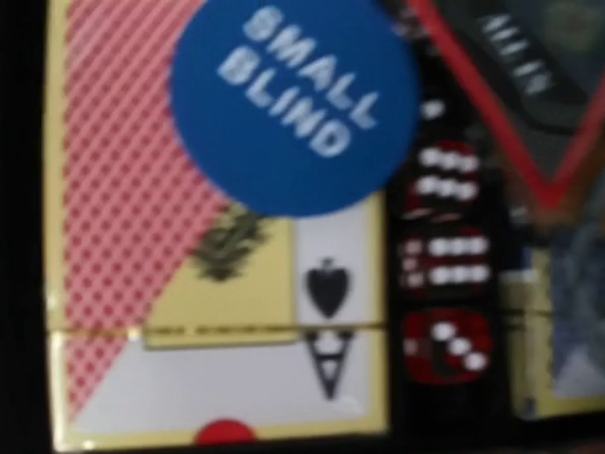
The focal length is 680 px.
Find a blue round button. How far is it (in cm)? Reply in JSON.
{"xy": [295, 92], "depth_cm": 12.4}
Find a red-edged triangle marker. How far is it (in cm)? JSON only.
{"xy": [543, 67], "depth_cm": 12.3}
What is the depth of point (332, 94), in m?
0.12
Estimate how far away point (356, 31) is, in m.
0.12
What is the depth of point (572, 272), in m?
0.14
